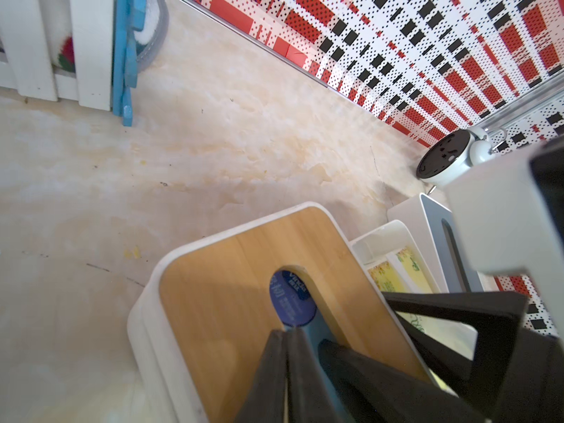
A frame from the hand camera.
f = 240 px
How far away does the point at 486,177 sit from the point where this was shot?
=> I'd say 6.3 cm.
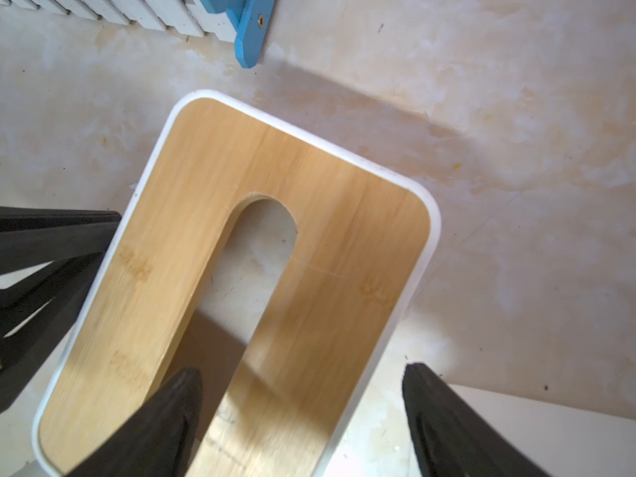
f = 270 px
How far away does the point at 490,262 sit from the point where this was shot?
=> I'd say 14.7 cm.
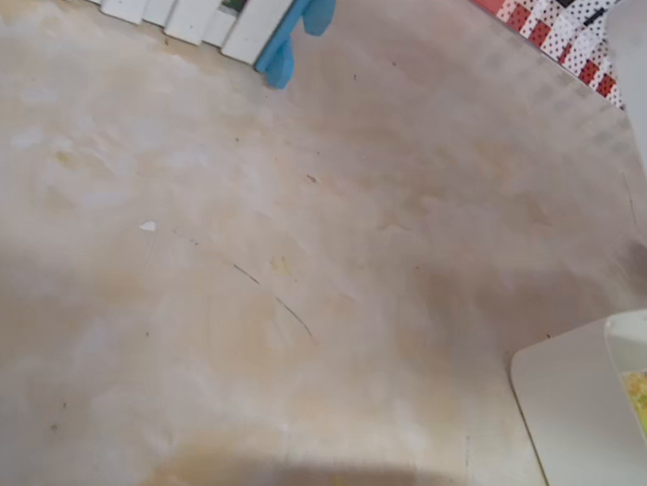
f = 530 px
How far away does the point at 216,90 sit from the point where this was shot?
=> I'd say 28.1 cm.
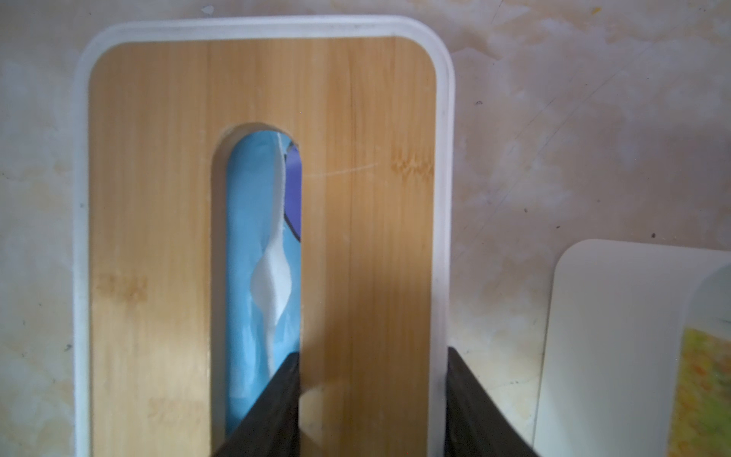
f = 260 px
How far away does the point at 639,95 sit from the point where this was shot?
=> I'd say 13.0 cm.
